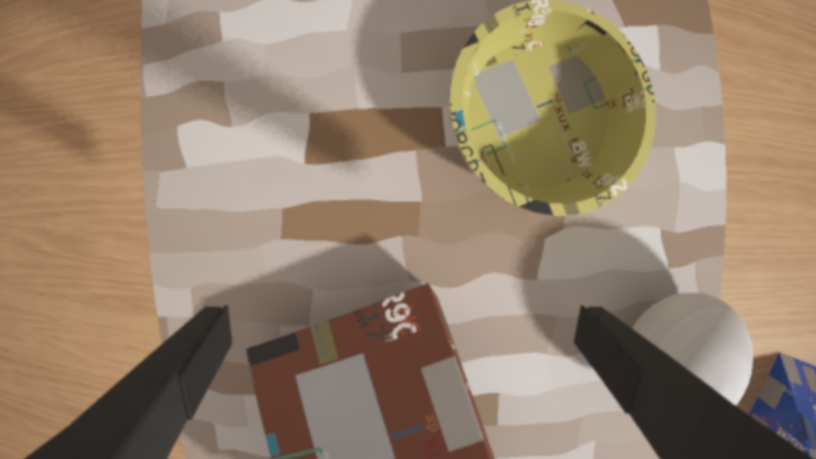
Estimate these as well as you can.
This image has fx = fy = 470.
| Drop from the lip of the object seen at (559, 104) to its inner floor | 27 mm |
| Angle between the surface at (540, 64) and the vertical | 90 degrees |
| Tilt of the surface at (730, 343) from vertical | 54 degrees |
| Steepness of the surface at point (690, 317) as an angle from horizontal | 66 degrees |
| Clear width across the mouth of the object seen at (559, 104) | 71 mm |
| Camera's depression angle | 83 degrees |
